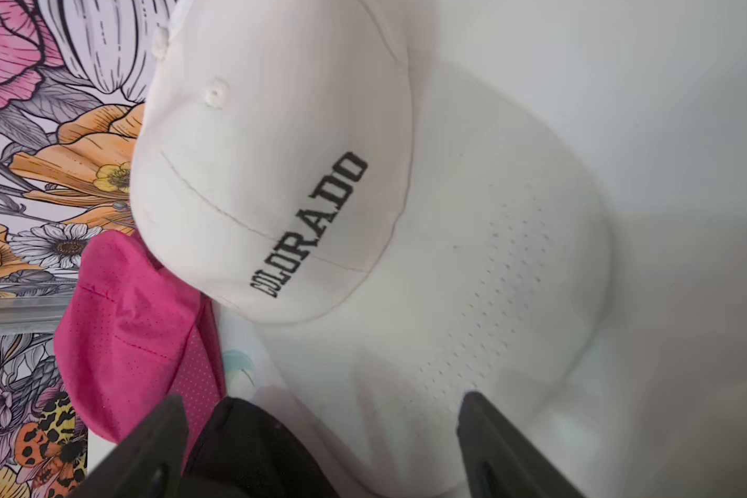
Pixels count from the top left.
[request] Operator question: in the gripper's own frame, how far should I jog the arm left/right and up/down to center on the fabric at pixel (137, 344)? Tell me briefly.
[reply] The gripper should go 0.134 metres left and 0.109 metres down.
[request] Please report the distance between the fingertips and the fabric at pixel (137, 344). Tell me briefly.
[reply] That's about 0.211 metres.
